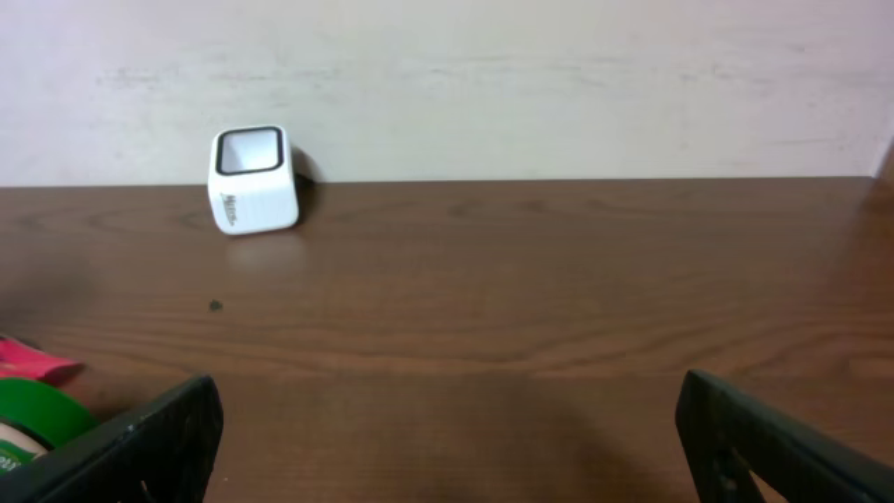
> If a curtain were drawn across the photo starting from the left edge, would the thin red crinkly packet located at (25, 362) be hidden before the centre is?
yes
> Should the operator aim the camera further right or left to frame the green ribbed lid in the middle?
left
> Moving the thin red crinkly packet located at (25, 362) the greatest distance sideways to touch a side border, which border, left or right, would it touch?
right
> If the gripper and the green ribbed lid were listed in the camera's left-to-right order, would the green ribbed lid come last?
no
